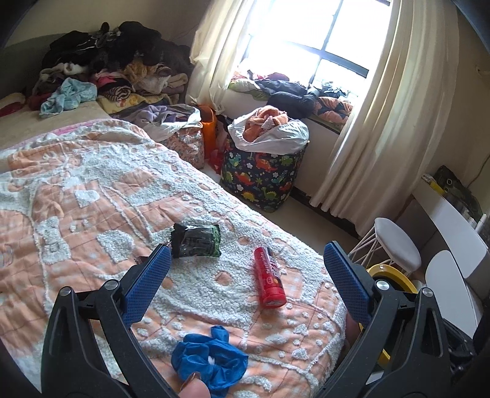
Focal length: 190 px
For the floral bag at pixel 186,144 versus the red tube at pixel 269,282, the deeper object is the floral bag.
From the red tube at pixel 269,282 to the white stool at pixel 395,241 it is 773 mm.
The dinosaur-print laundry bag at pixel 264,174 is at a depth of 1115 mm.
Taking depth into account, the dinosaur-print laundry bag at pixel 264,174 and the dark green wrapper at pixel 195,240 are 914 mm apart.
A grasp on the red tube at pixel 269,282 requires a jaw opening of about 30 mm.
